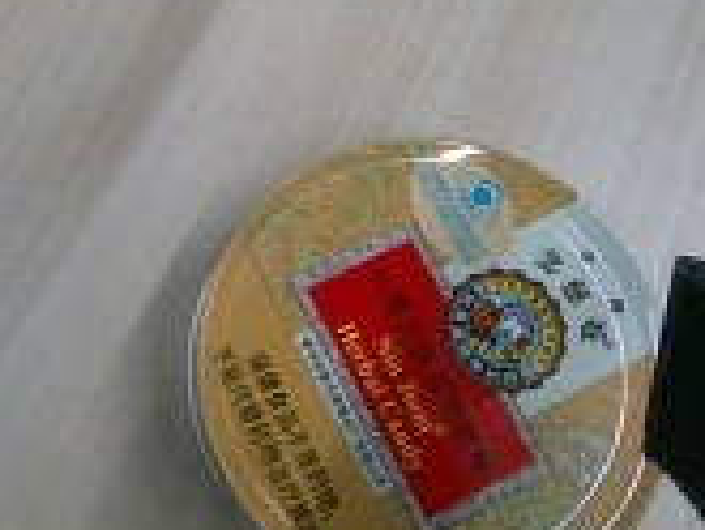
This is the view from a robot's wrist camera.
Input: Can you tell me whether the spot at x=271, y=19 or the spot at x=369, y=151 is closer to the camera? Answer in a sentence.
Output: That would be the spot at x=369, y=151.
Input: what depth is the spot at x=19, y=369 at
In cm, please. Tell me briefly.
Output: 14.8 cm, roughly.
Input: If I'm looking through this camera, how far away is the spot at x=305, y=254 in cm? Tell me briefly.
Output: 13.9 cm or so.
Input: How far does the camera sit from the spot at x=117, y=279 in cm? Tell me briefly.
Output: Estimated at 15.6 cm.
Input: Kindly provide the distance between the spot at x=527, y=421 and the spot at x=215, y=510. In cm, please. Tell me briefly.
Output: Roughly 5.1 cm in a straight line.
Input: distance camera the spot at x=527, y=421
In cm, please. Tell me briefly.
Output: Roughly 13.9 cm.
